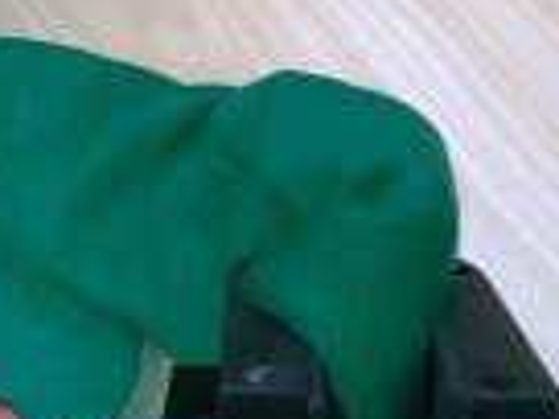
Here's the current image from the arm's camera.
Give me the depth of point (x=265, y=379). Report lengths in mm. about 77 mm
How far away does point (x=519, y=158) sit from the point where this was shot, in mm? about 237 mm
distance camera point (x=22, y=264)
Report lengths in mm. about 217 mm
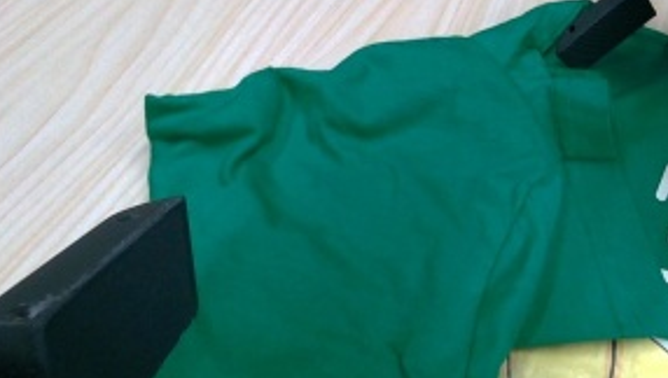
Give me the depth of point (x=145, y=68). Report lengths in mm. about 242 mm
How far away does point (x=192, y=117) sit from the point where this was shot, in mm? about 192 mm
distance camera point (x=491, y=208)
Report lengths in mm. about 170 mm
